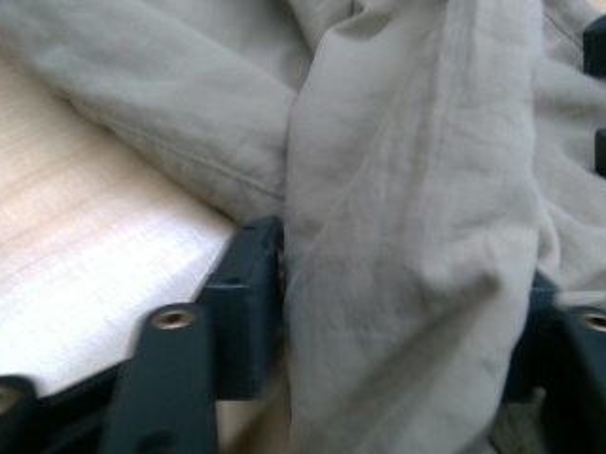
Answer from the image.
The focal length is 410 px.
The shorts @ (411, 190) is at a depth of 77 mm.
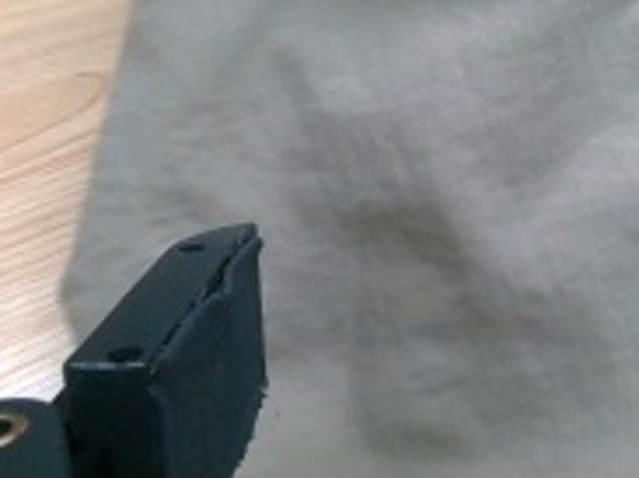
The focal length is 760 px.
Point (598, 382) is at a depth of 146 mm.
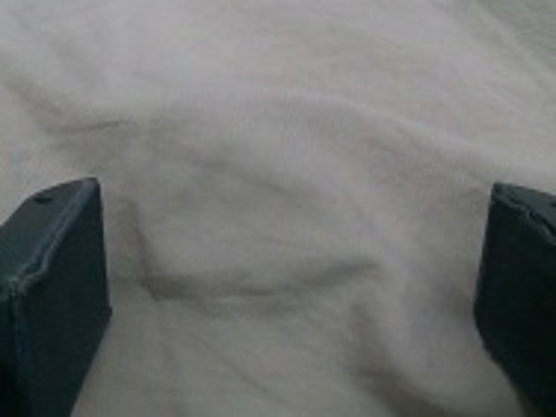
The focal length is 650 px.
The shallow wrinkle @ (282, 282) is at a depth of 113 mm.
